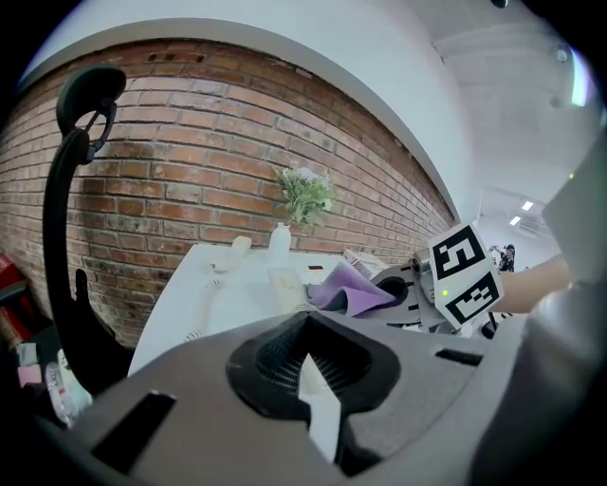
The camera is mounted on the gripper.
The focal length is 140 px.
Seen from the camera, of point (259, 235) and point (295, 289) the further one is point (259, 235).
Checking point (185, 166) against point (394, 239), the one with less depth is point (185, 166).
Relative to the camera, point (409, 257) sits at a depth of 113.3 cm.
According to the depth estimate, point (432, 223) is 120.3 cm from the camera.
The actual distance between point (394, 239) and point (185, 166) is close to 115.8 cm.
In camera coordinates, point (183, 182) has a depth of 34.0 cm.
